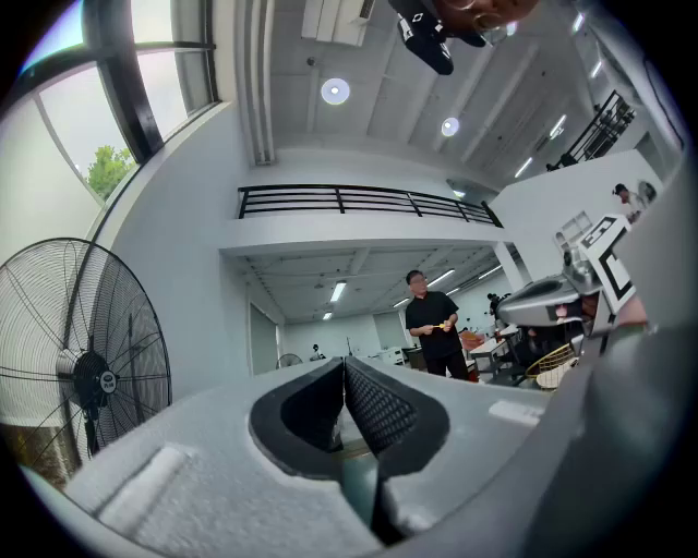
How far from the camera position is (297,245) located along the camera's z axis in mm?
2001

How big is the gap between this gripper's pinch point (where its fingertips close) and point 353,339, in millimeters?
6526

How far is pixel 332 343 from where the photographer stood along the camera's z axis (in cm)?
599.7

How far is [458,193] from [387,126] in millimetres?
3345

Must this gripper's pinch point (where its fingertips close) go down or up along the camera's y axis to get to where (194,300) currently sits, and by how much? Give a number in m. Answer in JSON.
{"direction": "down", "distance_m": 0.141}

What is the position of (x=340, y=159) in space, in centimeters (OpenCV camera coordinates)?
(-10.4, -278.5, 339.0)

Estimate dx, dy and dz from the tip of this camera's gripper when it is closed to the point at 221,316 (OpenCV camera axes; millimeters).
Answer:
(-1442, 397, 1529)

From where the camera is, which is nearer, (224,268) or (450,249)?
(224,268)

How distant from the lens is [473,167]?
445.0cm

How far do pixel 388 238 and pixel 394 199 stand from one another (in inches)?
49.44

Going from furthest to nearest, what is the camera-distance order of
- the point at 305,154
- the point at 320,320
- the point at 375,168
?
the point at 320,320 → the point at 375,168 → the point at 305,154

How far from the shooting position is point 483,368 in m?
1.955

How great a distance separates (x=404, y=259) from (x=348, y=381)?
3.800 metres

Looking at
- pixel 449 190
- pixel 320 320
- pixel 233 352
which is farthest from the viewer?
pixel 320 320

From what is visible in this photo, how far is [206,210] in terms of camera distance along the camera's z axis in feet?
4.514

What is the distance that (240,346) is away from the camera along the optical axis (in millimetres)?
2040

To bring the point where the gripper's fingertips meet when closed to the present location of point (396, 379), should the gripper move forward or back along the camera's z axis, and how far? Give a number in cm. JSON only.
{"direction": "back", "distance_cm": 3.7}

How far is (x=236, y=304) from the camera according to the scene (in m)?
2.117

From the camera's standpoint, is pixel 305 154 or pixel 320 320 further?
pixel 320 320

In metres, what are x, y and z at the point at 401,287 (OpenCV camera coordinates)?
(1.904, 0.308, 5.381)

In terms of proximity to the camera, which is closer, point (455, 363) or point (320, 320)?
point (455, 363)

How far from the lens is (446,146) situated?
3.800m

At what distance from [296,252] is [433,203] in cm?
302.0

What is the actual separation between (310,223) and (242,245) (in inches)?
34.91

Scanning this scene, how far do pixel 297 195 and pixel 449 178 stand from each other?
4.706 m

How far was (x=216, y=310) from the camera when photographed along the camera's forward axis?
5.028 feet

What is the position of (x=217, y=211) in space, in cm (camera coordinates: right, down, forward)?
(-154.6, -80.4, 163.2)
